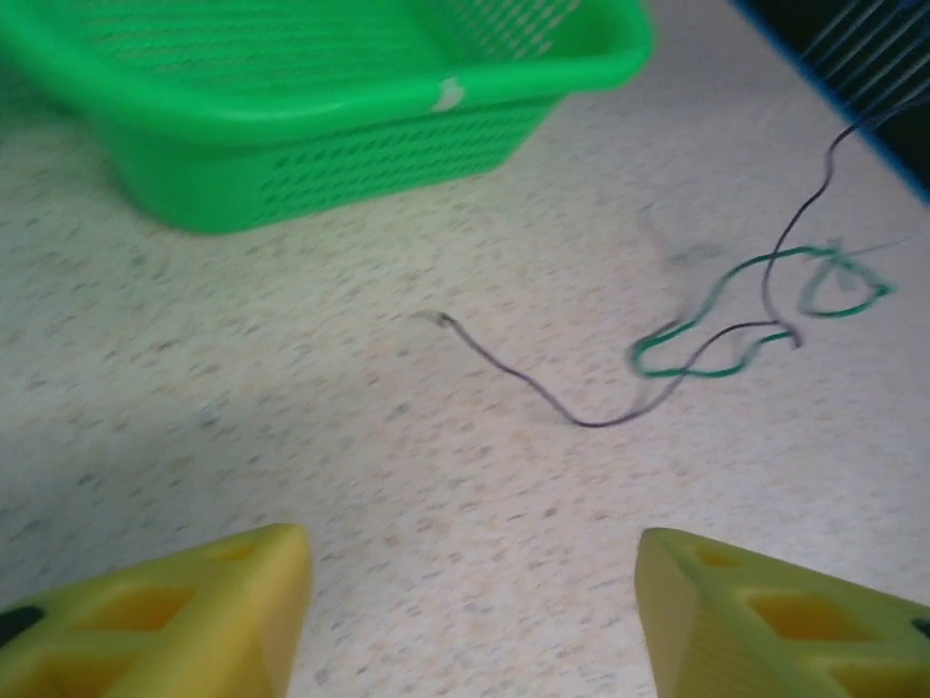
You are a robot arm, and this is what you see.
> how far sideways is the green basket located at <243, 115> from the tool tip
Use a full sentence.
The left/right gap between the gripper fingers and the green basket located at <243, 115> measures 6.0 centimeters to the left.
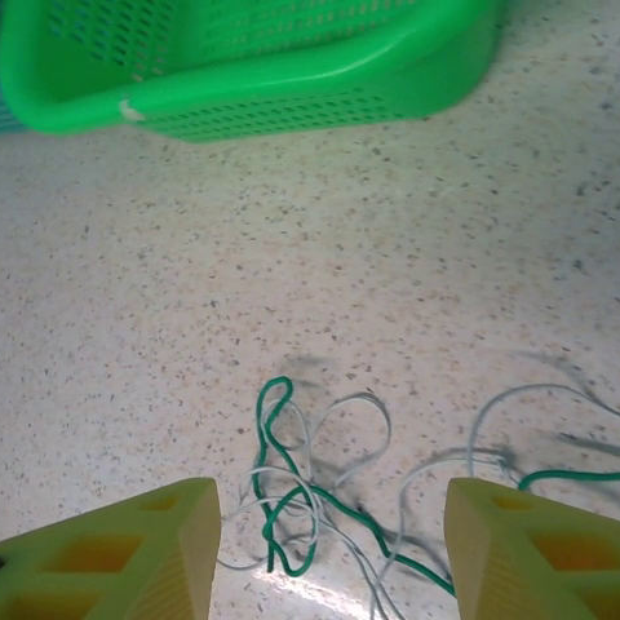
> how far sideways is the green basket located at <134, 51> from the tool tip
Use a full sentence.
The left/right gap between the gripper fingers and the green basket located at <134, 51> measures 11.8 centimeters to the left.
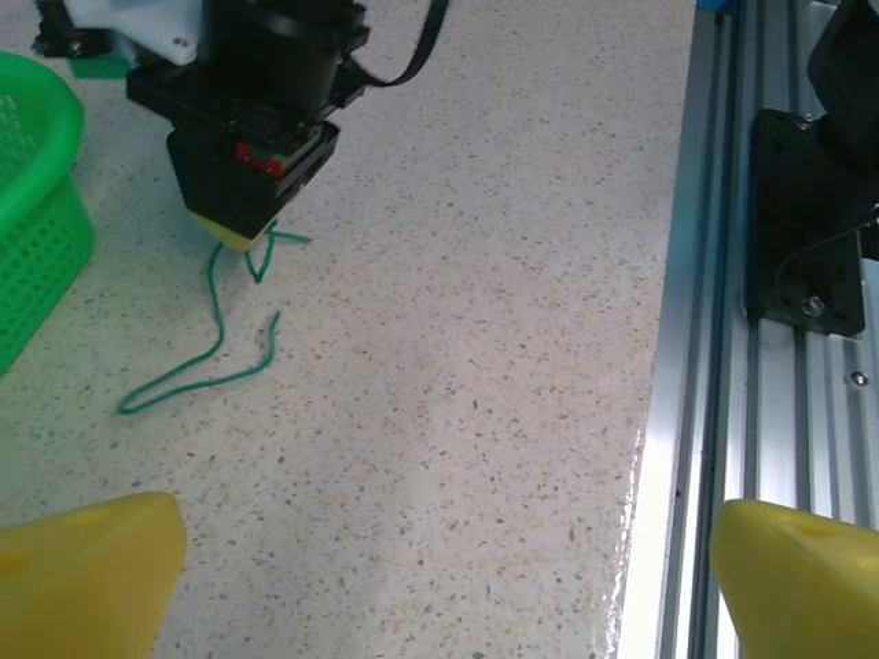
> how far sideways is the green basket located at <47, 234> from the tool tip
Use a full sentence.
The left/right gap between the gripper fingers and the green basket located at <47, 234> measures 21.3 centimeters to the left.
